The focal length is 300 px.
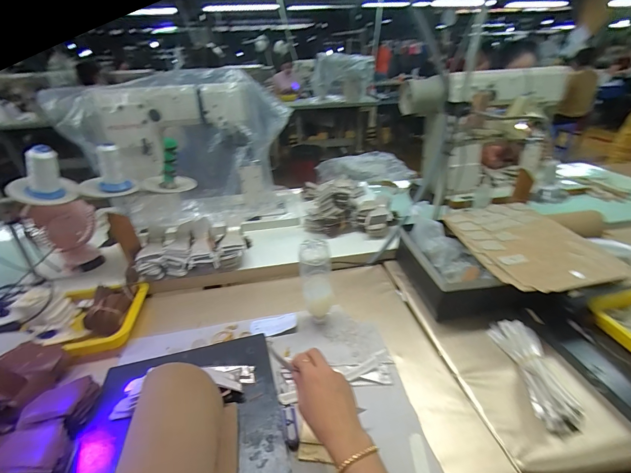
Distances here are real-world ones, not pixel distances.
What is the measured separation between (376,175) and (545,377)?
1214 mm

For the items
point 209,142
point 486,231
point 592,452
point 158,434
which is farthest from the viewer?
point 209,142

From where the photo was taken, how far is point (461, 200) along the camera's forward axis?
1061 millimetres

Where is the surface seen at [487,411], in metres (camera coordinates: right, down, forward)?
(0.290, 0.294, 0.505)

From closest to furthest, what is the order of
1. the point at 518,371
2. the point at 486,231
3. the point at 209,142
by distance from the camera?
the point at 518,371 < the point at 486,231 < the point at 209,142

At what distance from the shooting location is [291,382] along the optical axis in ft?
1.805

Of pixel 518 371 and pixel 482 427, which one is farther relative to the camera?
pixel 518 371

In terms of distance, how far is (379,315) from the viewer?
69.2 centimetres

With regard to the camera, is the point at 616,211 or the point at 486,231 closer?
the point at 486,231

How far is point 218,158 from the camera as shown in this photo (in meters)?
1.002

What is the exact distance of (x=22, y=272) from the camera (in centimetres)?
75.9

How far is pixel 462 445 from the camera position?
0.450 m

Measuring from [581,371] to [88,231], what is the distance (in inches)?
46.17

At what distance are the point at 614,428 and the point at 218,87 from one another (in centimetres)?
112.9

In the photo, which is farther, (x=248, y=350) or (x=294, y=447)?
(x=248, y=350)

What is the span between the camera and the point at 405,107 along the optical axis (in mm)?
1005

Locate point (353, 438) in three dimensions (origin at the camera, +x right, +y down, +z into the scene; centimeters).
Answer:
(4.3, 22.9, 33.9)

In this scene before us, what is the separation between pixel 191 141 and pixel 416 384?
36.77 inches

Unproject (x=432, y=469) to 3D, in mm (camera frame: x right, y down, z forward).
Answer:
(167, 330, 426)

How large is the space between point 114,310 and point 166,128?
570 mm

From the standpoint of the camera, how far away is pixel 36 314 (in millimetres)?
652

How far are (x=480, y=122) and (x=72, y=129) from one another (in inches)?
44.74

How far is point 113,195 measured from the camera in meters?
0.737
